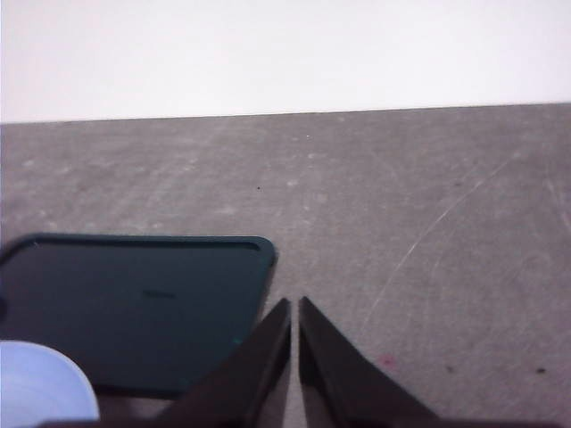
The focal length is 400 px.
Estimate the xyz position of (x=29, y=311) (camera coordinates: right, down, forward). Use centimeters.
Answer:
(-20.2, 7.6, 31.0)

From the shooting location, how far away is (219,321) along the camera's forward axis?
289mm

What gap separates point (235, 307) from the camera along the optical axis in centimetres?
29.9

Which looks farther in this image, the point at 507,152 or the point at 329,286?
the point at 507,152

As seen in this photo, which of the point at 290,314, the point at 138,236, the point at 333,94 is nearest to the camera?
the point at 290,314

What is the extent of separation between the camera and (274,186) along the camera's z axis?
1.555 feet

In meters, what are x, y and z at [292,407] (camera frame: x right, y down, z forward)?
(-0.001, 0.112, 0.234)

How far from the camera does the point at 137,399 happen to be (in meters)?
0.248

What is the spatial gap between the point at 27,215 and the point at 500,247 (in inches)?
19.03

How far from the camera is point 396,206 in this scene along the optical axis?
1.363 ft

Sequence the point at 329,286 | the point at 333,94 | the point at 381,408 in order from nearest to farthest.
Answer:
the point at 381,408
the point at 329,286
the point at 333,94

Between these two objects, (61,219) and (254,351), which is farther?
(61,219)

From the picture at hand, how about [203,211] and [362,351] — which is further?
[203,211]

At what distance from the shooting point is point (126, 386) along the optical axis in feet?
0.818

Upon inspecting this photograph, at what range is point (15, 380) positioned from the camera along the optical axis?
25.5cm

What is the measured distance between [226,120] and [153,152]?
0.505 feet

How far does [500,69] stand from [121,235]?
59.7cm

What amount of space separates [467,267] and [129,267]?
0.923ft

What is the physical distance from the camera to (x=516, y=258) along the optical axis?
331mm

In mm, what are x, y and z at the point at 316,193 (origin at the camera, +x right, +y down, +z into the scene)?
(26, -22, 452)

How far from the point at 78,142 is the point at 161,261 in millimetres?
411

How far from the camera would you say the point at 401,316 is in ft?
0.941

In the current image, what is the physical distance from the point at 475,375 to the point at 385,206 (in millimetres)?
204
